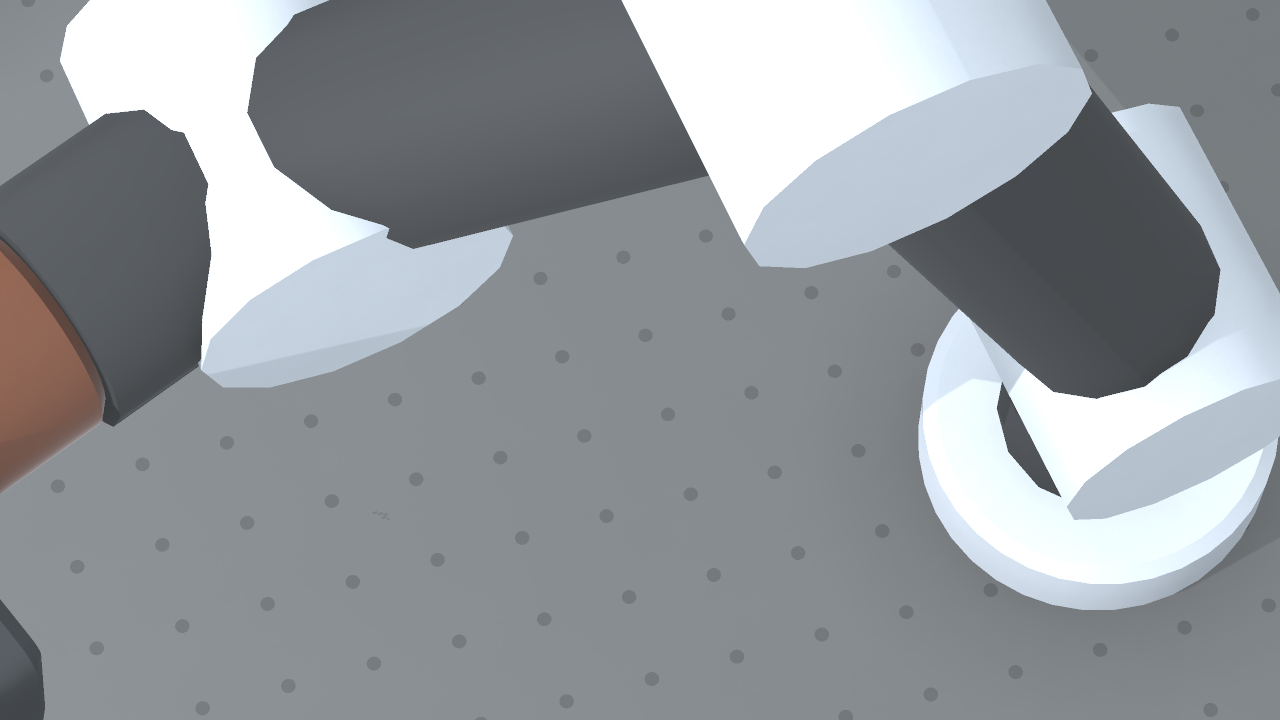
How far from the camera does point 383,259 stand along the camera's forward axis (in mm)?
1083

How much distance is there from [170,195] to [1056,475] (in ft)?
0.983

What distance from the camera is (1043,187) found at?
1.068m

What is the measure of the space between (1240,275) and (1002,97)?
1.060ft

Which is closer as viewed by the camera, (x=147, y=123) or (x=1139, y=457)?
(x=147, y=123)

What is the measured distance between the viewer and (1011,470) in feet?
4.471

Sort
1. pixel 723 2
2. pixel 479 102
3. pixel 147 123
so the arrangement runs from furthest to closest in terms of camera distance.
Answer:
pixel 147 123
pixel 479 102
pixel 723 2

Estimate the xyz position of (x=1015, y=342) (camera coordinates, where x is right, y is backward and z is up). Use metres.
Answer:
(0.093, -1.191, 0.004)

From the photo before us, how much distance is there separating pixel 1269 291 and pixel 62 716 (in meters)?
0.368

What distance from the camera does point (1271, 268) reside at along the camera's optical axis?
1419mm

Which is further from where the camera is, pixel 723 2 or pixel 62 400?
pixel 62 400

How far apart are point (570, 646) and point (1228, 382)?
9.20 inches

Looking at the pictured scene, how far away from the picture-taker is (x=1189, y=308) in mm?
1227

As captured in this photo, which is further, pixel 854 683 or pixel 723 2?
pixel 854 683

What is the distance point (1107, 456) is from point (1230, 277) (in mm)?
58

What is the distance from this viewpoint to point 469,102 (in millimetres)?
1021

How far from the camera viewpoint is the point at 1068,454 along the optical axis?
1.262m

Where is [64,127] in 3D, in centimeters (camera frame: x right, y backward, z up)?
(-17.1, -143.6, 6.9)

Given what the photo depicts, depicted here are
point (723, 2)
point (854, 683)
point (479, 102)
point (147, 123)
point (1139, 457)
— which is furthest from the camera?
point (854, 683)

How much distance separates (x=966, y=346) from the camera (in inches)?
54.12

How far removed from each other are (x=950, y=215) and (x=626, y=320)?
416 mm

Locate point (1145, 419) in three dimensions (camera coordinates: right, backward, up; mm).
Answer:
(131, -1246, -15)

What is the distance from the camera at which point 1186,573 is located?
1.367 meters
